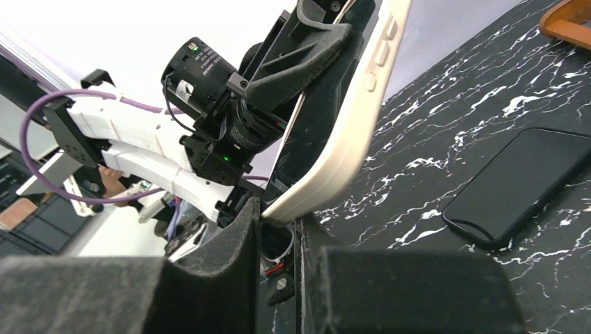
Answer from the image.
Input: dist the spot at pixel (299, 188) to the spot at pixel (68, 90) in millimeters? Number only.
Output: 418
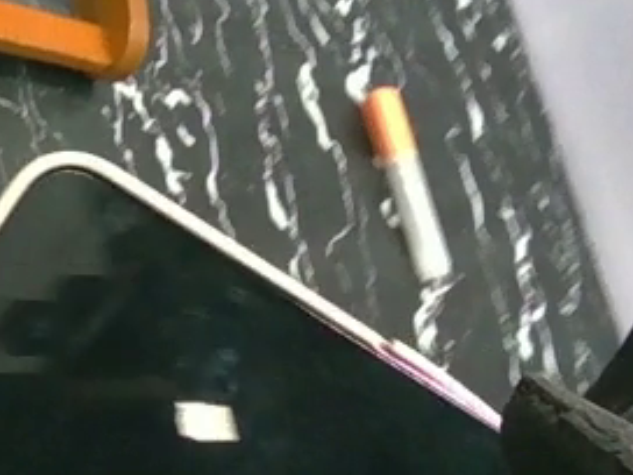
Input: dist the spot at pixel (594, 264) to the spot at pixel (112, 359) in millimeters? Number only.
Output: 642
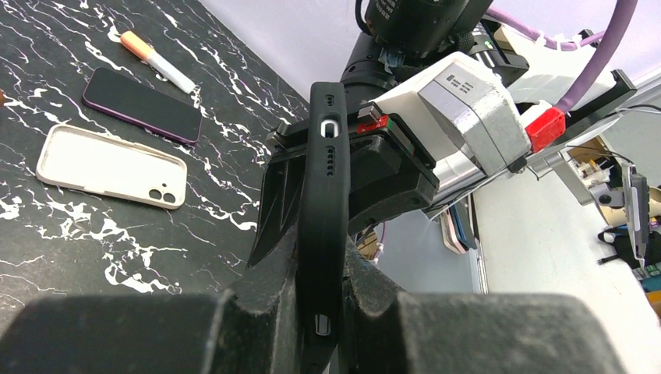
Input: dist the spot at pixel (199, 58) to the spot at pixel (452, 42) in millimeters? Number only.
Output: 493
